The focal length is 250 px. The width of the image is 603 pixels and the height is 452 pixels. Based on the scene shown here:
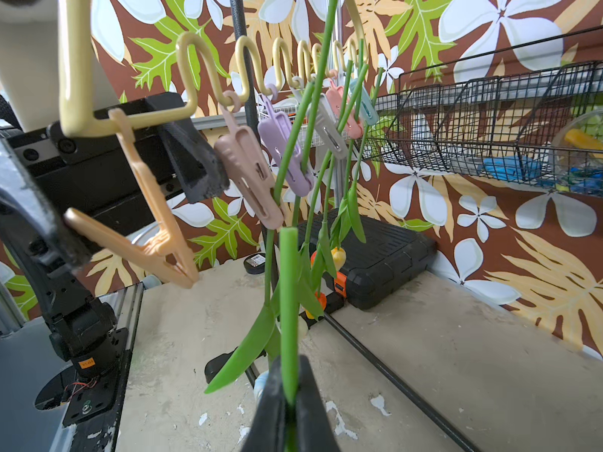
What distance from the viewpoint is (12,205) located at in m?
0.094

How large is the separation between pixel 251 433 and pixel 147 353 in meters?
0.587

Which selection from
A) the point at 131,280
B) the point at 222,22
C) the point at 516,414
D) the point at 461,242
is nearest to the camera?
the point at 516,414

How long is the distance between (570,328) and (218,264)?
2.791ft

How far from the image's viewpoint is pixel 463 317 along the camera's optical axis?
1.723 ft

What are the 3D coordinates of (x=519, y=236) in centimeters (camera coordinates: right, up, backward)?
(41.3, -1.9, -50.6)

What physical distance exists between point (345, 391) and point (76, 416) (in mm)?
445

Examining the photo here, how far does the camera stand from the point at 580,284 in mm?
445

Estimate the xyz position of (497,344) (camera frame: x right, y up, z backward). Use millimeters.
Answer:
(342, -194, -466)

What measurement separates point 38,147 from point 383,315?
1.854ft

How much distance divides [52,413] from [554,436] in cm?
75.0

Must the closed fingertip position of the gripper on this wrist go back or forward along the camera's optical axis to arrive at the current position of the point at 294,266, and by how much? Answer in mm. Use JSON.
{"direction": "back", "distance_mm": 23}

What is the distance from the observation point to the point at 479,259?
1.925 feet

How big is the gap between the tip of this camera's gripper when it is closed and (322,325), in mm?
468

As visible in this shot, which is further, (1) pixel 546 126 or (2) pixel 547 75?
(1) pixel 546 126

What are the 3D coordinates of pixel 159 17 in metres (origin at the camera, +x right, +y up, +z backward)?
(-0.344, 0.468, -0.591)

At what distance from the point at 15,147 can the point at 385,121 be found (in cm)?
72.9

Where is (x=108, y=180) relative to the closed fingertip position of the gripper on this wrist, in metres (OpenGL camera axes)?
(-0.113, 0.076, -0.053)

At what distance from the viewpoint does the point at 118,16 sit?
0.556m

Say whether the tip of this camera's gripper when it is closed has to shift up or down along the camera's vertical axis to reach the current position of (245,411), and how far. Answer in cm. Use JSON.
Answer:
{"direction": "down", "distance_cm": 22.2}

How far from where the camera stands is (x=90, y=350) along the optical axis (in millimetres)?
445

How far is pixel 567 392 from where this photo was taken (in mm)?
386

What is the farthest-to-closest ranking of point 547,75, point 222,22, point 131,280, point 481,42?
point 131,280
point 222,22
point 481,42
point 547,75

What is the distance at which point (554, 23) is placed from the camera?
1.276 ft

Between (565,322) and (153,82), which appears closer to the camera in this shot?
(565,322)

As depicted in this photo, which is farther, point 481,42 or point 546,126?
point 481,42

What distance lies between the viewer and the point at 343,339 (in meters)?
0.502
